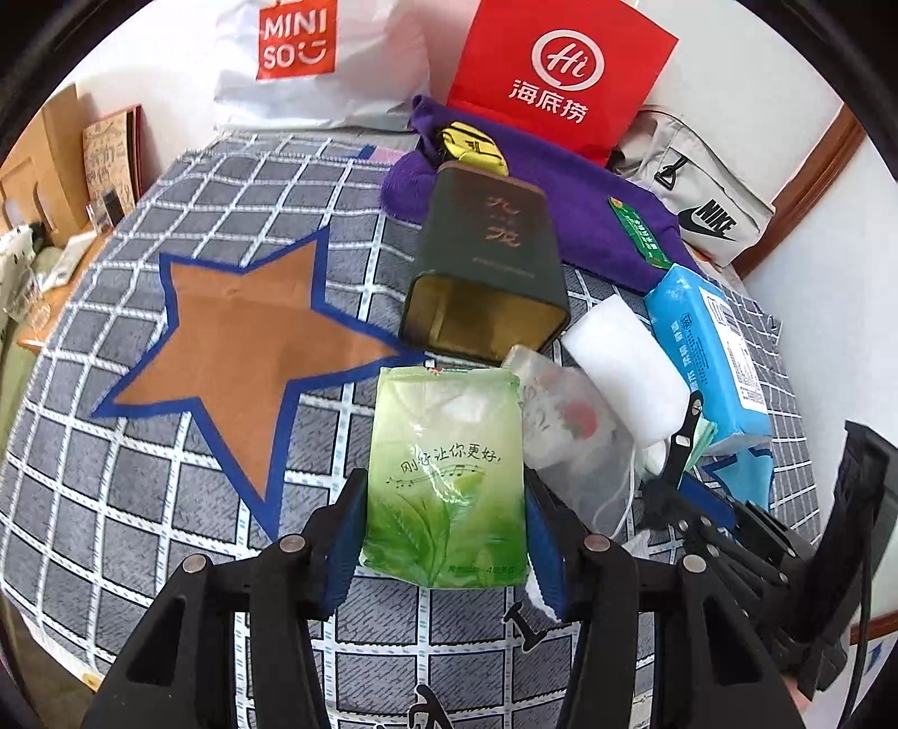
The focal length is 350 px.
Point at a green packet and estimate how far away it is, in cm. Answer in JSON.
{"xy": [447, 441], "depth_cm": 10.7}
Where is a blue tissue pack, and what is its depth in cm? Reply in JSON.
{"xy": [693, 320], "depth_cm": 21.8}
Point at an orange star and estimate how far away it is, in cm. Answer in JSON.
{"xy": [251, 337], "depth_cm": 16.7}
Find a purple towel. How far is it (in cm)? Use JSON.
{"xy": [594, 241], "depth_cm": 24.4}
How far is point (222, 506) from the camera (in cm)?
12.9
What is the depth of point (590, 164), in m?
0.35
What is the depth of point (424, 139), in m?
0.25
